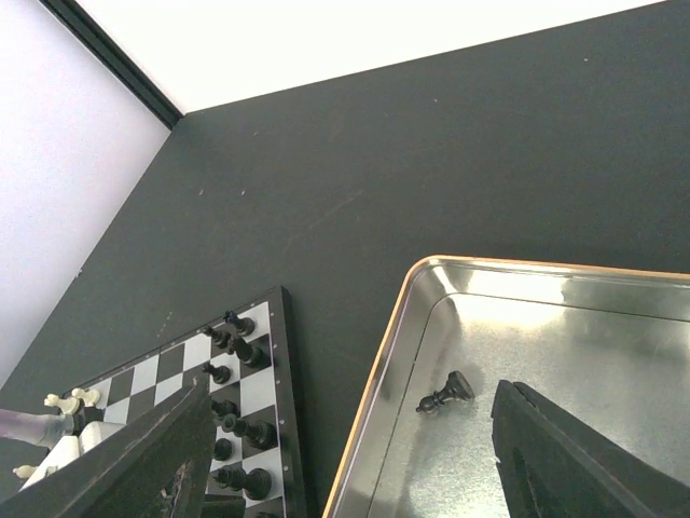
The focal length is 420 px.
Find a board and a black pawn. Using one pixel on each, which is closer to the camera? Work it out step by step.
Board: pixel (140, 383), depth: about 39.7 cm
Black pawn: pixel (456, 389), depth: about 25.7 cm
Comparison: 25.7 < 39.7
Answer: black pawn
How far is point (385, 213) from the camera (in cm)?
38.9
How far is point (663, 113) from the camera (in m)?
0.309
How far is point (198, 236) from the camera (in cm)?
51.5
